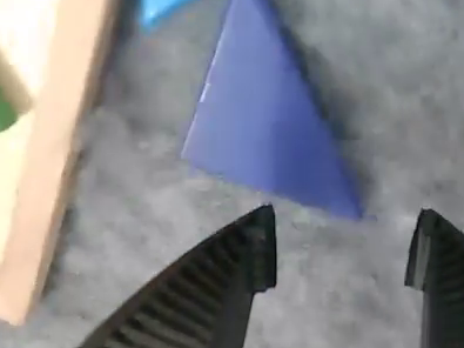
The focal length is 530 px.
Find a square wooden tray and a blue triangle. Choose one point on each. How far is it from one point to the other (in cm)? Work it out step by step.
Square wooden tray: pixel (0, 187), depth ≈ 13.2 cm
Blue triangle: pixel (259, 134), depth ≈ 12.1 cm
Difference across the image ≈ 6.6 cm
Depth difference = 13.2 − 12.1 = 1.1 cm
Total distance = √(difference across the image² + depth difference²) = √(6.6² + 1.1²) = 6.7 cm
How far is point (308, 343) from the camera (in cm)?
15.5
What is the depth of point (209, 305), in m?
0.094
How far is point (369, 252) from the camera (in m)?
0.140
